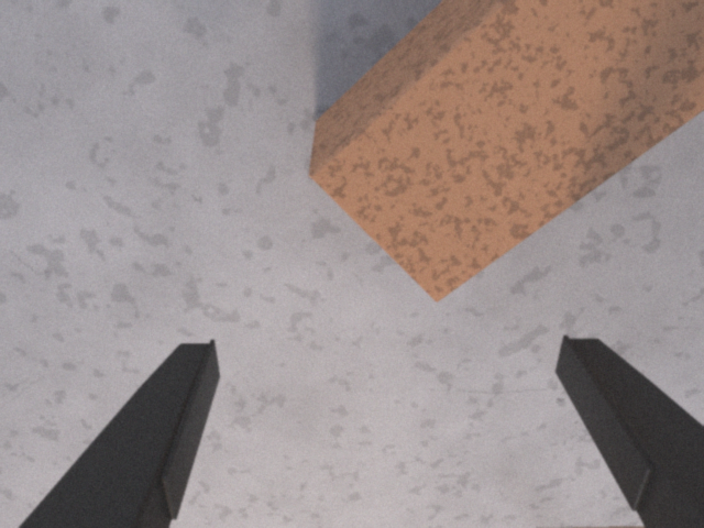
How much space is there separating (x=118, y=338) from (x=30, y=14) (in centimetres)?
10.8

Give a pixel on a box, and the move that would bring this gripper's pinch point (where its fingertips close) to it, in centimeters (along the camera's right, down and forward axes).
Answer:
(504, 122), offset (2.3, -4.9, -0.6)

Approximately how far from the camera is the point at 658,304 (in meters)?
0.191

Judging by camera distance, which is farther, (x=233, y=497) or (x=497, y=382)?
(x=233, y=497)

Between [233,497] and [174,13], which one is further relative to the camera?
[233,497]

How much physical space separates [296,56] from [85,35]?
5.7 centimetres

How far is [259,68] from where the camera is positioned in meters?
0.147

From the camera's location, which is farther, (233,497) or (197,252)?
(233,497)

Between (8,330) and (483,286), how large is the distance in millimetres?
172

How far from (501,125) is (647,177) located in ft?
0.279

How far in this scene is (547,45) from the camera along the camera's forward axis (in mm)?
101

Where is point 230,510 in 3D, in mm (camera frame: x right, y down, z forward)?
(-57, 115, 243)

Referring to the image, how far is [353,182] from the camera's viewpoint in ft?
0.375

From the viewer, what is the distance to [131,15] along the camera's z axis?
14.0cm

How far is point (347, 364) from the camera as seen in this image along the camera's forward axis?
0.661ft

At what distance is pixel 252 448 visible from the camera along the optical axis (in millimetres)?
223

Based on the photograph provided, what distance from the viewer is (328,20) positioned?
0.142 m

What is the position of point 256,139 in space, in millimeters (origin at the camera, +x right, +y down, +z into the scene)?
(-29, -37, 157)
